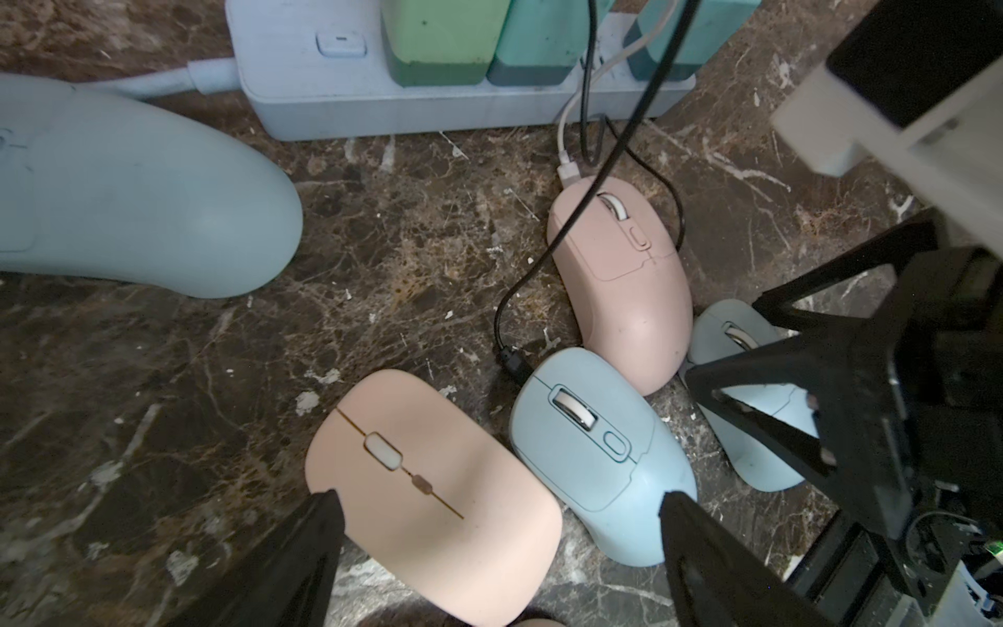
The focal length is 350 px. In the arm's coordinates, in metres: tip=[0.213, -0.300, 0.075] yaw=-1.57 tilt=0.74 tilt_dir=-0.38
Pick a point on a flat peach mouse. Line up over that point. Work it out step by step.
Flat peach mouse: pixel (433, 488)
Going straight down, the gripper lands at: (462, 477)
Error right in the picture ≈ -0.011 m
Error up in the picture ≈ -0.003 m
Picture right, in the arm's axes = (cos(yaw), sin(yaw)) = (cos(-1.57), sin(-1.57)) = (0.001, -1.000)
Picture up, in the arm's axes = (-sin(yaw), cos(yaw)) = (1.000, 0.001)
Move = error right · picture right + error up · picture up = -0.011 · (0.001, -1.000) + (-0.003) · (1.000, 0.001) = (-0.003, 0.011) m
New position = tip + move = (0.213, -0.300) + (-0.003, 0.011) = (0.210, -0.289) m
Length of the move = √((-0.003)² + 0.011²) = 0.011 m
Lined up to begin with (within 0.02 m)? 0.011 < 0.02, so yes
